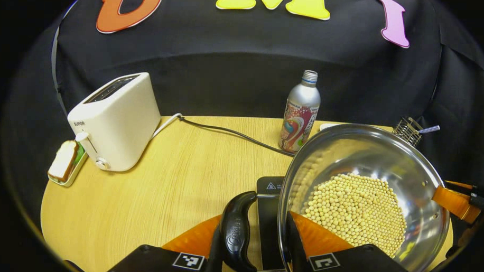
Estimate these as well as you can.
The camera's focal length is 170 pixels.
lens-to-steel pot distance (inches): 8
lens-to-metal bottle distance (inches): 11
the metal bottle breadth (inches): 2
